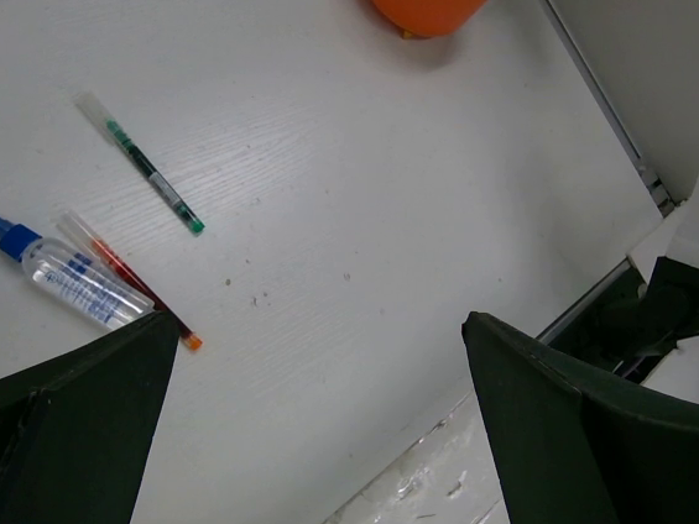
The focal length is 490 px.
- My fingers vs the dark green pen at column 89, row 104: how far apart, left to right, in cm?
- Left 19.3 cm.
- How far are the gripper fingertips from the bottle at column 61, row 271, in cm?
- Approximately 26.2 cm.
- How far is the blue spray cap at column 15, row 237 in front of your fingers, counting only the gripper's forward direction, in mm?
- Approximately 140 mm.
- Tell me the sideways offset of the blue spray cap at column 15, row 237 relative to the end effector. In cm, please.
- Left 21.3 cm.
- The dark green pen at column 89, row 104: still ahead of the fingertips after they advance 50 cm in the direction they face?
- No.
